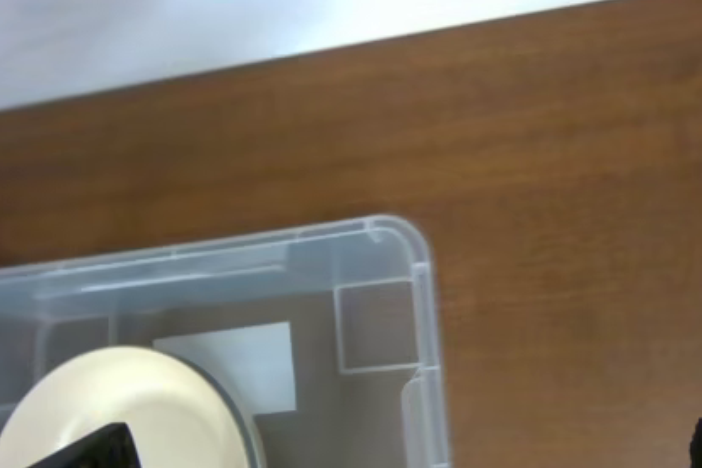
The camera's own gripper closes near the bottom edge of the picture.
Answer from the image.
Need the left-right offset of the container at (323, 282) wrt the fingertips.
A: right: 0.06m B: left: 0.06m
=> B: left: 0.06m
What depth would a depth sensor at the camera report for the container at (323, 282)?
A: 0.94m B: 0.44m
=> B: 0.44m
